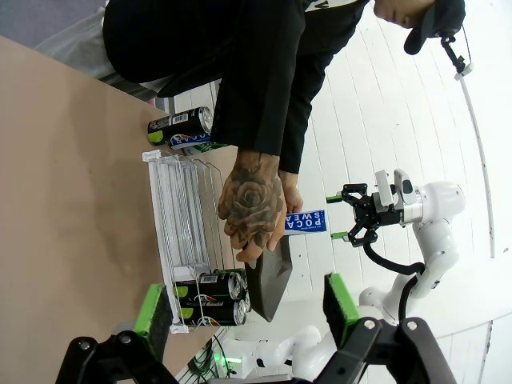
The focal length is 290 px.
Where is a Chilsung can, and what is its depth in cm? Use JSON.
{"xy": [221, 287], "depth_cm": 53.1}
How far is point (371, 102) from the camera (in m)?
2.014
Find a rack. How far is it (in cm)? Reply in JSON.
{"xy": [184, 183], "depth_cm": 69.8}
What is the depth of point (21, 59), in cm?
26.6
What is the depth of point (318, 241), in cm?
207.6
